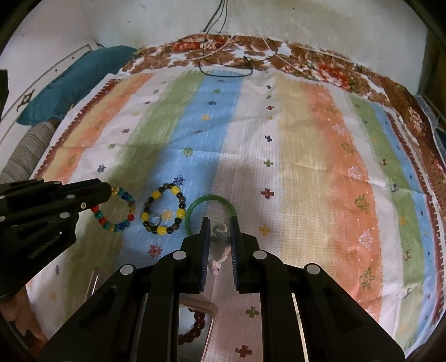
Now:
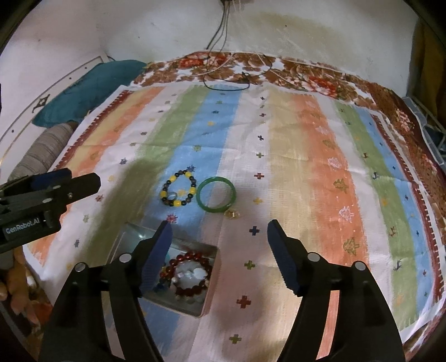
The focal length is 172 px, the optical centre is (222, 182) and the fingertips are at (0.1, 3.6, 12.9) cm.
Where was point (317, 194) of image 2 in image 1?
[336, 217]
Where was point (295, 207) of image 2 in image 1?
[311, 238]
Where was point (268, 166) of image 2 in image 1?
[279, 179]
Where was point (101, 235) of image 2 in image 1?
[78, 265]
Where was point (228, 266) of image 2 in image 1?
[227, 313]
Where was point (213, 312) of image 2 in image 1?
[209, 359]
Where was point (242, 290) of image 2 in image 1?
[242, 339]
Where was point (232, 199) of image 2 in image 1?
[232, 226]
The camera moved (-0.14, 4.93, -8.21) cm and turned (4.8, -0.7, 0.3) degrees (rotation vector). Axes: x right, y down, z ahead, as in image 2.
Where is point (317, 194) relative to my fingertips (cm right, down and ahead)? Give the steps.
Same point in image 1: (336, 217)
Lens distortion: too large to triangulate
Depth ≈ 29.9 cm
Right of the camera ≈ 18.4 cm
Down from the camera ≈ 2.5 cm
From the fingertips = (right, down, depth) - fingertips = (18.4, 2.5, 29.9) - (0.1, 3.6, 12.9) = (18.3, -1.1, 17.0) cm
Would the fingertips close on that exact spot? no
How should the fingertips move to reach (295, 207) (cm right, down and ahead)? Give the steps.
Same point in image 1: (311, 238)
Lens distortion: too large to triangulate
Depth ≈ 28.5 cm
Right of the camera ≈ 12.9 cm
Down from the camera ≈ 4.6 cm
From the fingertips = (right, down, depth) - fingertips = (12.9, 4.6, 28.5) - (0.1, 3.6, 12.9) = (12.8, 1.0, 15.6) cm
Would the fingertips close on that exact spot? no
